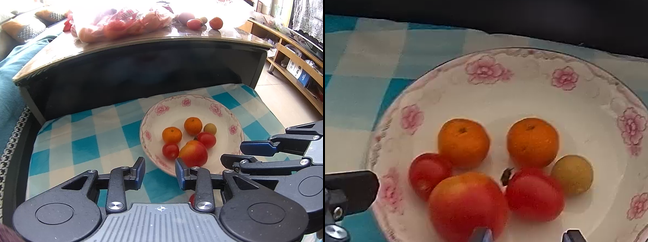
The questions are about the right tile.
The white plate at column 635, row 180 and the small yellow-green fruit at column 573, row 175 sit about 41mm from each other.
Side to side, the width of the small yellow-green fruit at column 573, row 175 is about 23mm.
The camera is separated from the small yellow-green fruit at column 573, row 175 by 237mm.
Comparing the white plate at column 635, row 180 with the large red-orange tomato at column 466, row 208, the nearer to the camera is the large red-orange tomato.
